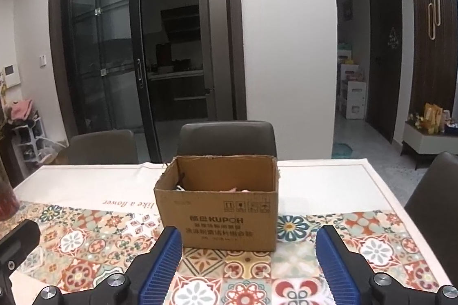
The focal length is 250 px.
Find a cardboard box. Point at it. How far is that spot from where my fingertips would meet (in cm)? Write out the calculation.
Where the fingertips would meet: pixel (250, 232), depth ~ 12.9 cm
Cardboard box: pixel (211, 217), depth ~ 46.3 cm
Ahead = object depth - fingertip depth = 46.3 - 12.9 = 33.4 cm
Right of the fingertips ~ -7.1 cm
Down from the fingertips ~ 6.7 cm
Distance = sqrt(ahead**2 + right**2 + down**2) = sqrt(33.4**2 + (-7.1)**2 + 6.7**2) = 34.8 cm
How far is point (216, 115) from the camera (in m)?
1.905
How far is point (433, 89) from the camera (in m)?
2.127
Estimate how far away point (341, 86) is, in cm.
362.7
